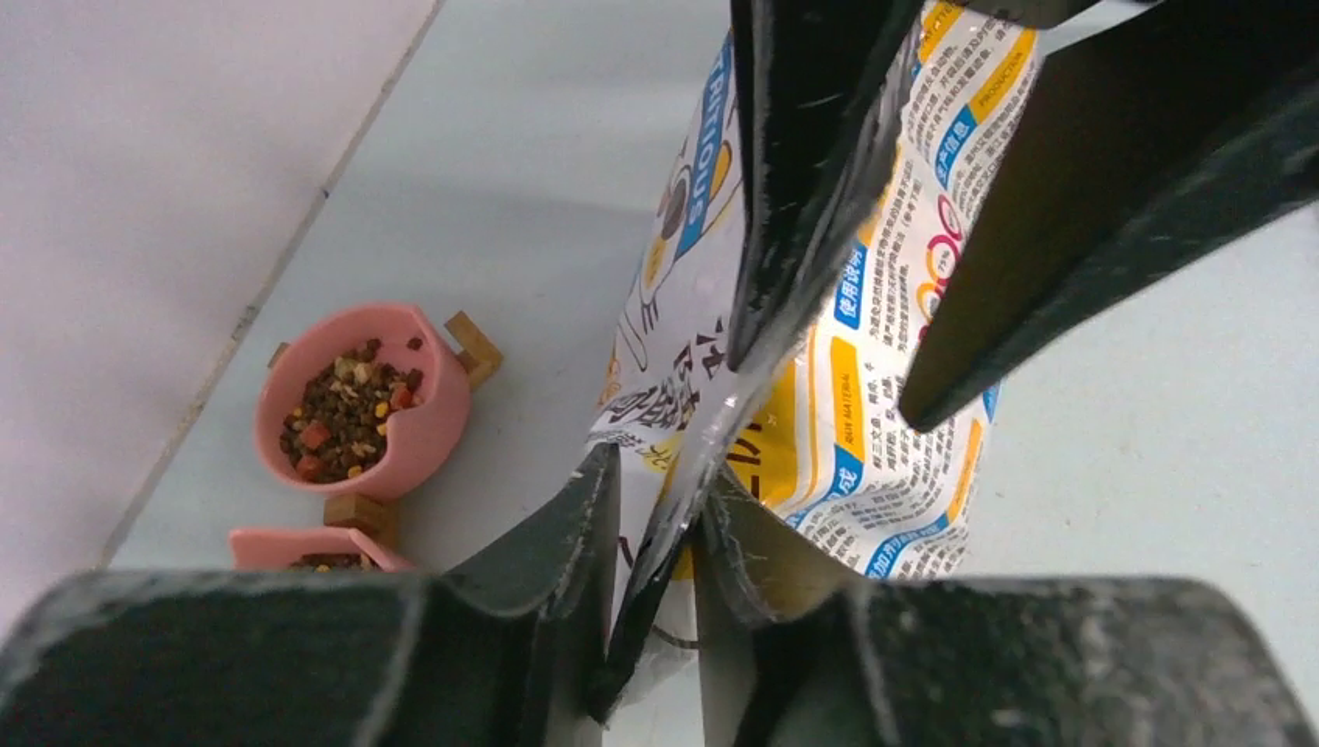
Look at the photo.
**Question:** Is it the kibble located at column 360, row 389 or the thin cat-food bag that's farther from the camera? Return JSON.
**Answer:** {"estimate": "kibble"}

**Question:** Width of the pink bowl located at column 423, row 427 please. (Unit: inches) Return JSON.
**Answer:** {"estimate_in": 4.9}

